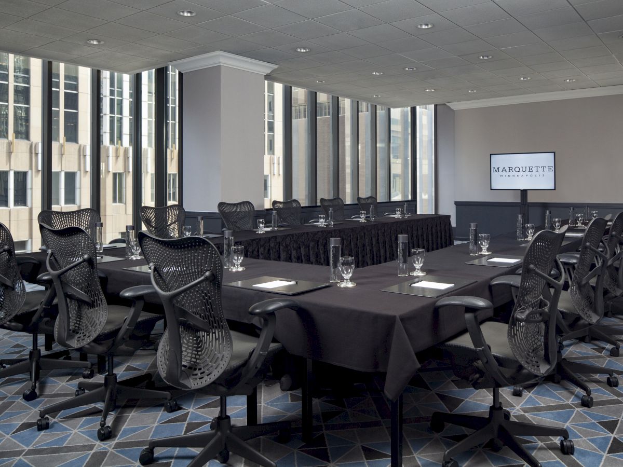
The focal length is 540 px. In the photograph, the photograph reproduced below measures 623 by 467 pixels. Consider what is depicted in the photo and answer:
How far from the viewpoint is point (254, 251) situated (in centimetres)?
483

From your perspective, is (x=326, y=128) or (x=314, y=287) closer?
(x=314, y=287)

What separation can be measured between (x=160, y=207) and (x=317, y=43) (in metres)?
2.69

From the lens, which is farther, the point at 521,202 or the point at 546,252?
the point at 521,202

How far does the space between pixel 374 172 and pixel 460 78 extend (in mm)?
3240

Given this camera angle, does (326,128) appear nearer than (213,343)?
No

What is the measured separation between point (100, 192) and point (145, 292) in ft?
18.7

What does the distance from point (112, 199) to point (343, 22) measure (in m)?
4.25

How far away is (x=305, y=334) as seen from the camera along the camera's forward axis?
2.32m

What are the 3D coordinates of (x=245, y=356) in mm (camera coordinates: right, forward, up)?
(-268, 2215, -502)

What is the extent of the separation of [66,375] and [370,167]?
28.3 ft

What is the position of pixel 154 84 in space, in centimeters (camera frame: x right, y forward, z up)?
(-232, 807, 221)

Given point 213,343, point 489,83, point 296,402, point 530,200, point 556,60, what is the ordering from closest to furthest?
point 213,343 → point 296,402 → point 556,60 → point 489,83 → point 530,200

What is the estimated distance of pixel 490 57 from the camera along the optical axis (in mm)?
7113

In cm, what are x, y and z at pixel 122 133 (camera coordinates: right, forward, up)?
(-272, 783, 145)

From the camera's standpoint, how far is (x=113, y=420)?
2.81 metres

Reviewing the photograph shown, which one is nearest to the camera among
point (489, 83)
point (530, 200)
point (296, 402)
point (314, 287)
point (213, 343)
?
point (213, 343)

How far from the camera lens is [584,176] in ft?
33.0

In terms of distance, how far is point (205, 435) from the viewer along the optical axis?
91.8 inches

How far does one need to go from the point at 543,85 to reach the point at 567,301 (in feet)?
22.9

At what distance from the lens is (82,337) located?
2656 mm

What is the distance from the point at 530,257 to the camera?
2.14m

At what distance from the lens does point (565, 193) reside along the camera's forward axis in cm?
1030
